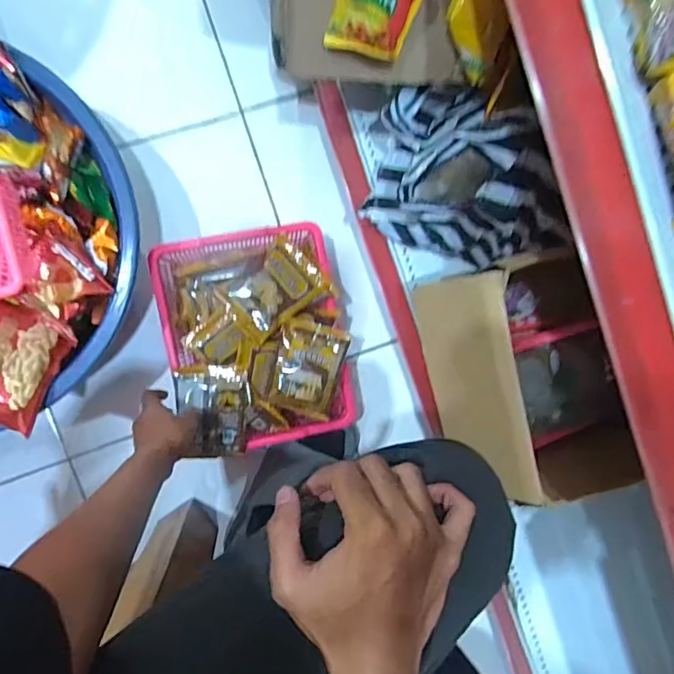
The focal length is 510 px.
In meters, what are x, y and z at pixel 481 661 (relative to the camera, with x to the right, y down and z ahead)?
(0.242, 0.543, 0.849)

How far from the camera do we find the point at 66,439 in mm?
748

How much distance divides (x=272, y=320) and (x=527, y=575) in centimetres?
52.4

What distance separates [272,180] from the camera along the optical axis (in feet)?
2.572

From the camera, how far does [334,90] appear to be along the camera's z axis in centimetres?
67.1

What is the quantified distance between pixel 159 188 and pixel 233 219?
0.367 ft

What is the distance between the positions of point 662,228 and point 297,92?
0.592m

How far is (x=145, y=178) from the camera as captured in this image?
733 millimetres

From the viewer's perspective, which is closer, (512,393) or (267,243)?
(512,393)

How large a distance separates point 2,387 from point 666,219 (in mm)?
600

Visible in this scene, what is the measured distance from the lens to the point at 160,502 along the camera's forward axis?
777mm

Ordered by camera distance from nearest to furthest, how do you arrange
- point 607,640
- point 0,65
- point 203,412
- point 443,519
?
1. point 443,519
2. point 0,65
3. point 203,412
4. point 607,640

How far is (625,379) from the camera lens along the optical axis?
14.11 inches

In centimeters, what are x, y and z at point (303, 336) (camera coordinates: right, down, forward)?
(-4.5, -0.1, 68.1)

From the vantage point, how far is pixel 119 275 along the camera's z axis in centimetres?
57.3

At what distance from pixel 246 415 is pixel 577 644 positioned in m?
0.601

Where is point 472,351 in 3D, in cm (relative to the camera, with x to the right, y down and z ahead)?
(15.0, 1.6, 55.9)

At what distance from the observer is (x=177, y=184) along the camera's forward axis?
748mm

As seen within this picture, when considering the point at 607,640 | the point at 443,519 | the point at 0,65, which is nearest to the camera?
the point at 443,519

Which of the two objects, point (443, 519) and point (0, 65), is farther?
point (0, 65)

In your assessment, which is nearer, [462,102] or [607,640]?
[462,102]

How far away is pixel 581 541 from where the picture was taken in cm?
74.6

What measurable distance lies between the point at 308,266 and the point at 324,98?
22.4 cm
